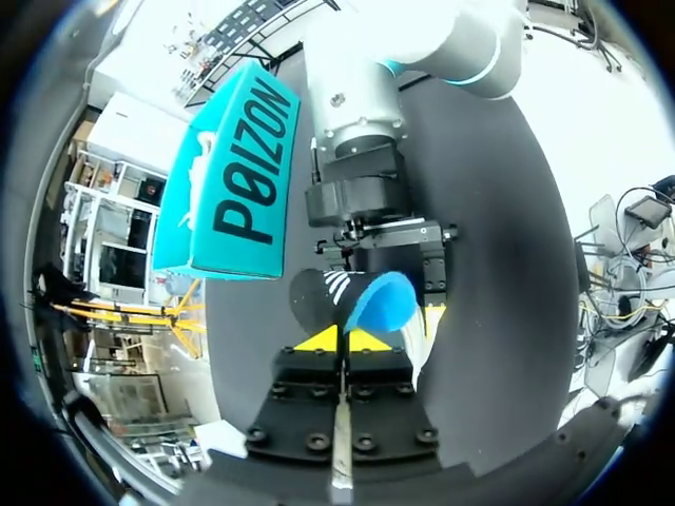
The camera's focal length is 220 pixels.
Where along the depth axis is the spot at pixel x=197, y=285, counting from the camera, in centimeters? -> 196.4
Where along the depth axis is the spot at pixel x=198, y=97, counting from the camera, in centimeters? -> 241.2
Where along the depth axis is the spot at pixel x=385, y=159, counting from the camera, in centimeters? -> 16.2
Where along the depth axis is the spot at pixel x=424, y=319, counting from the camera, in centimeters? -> 18.8
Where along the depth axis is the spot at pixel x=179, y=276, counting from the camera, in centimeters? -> 179.6
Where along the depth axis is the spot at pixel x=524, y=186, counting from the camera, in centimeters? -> 18.8
